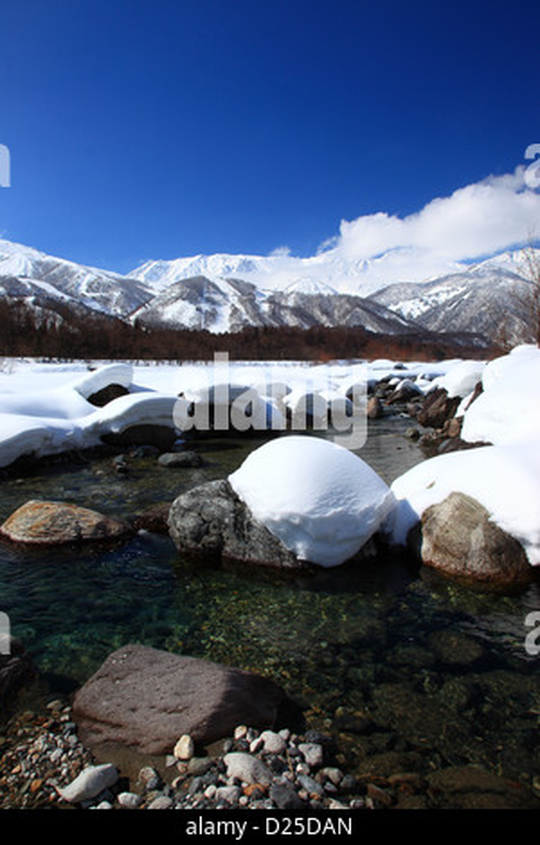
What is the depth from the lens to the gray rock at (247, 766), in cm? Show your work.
Edges: (223, 761), (271, 775)
Real size parallel to the image plane ≈ 29.0 cm
Size in the image = √((271 − 223)² + (775 − 761)²) = 50 px
Focal length ≈ 440 px
Distance = focal length × real size / size in the image = 440 × 29.0 / 50 = 255.2 cm
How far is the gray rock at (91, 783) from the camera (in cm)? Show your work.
Edges: (64, 801), (114, 765)
Real size parallel to the image plane ≈ 34.1 cm
Size in the image = √((114 − 64)² + (801 − 765)²) = 62 px
Distance = focal length × real size / size in the image = 440 × 34.1 / 62 = 242.0 cm
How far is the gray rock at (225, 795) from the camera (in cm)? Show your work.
Edges: (214, 796), (240, 796)
Real size parallel to the image plane ≈ 14.0 cm
Size in the image = 240 − 214 = 26 px
Distance = focal length × real size / size in the image = 440 × 14.0 / 26 = 236.9 cm
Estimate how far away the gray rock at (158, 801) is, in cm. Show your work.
Edges: (146, 806), (174, 806)
Real size parallel to the image plane ≈ 15.1 cm
Size in the image = 174 − 146 = 28 px
Distance = focal length × real size / size in the image = 440 × 15.1 / 28 = 237.3 cm
